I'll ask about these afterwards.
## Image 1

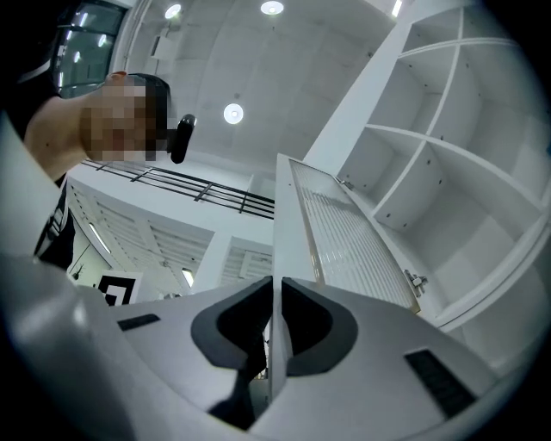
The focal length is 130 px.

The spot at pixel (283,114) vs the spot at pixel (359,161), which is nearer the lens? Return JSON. {"answer": "spot at pixel (359,161)"}
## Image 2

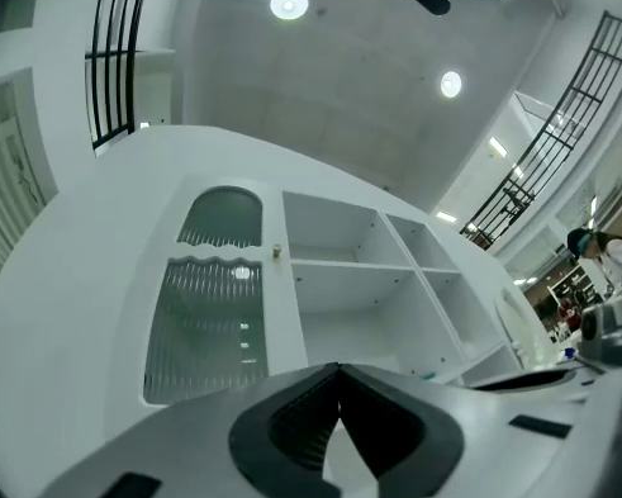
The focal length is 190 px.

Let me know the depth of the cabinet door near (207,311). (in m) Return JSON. {"answer_m": 0.29}
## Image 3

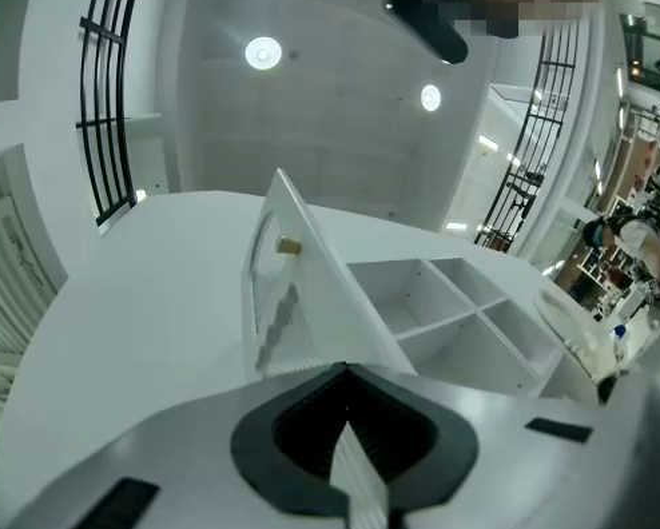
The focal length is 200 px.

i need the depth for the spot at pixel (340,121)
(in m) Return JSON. {"answer_m": 3.88}
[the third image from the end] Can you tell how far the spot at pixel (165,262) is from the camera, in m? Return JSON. {"answer_m": 2.51}
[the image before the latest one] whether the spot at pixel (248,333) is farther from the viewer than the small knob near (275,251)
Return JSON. {"answer": false}
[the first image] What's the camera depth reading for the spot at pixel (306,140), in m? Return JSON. {"answer_m": 4.11}
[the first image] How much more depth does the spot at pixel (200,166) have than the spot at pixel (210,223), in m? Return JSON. {"answer_m": 2.18}
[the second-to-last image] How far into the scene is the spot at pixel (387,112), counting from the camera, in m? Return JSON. {"answer_m": 3.87}
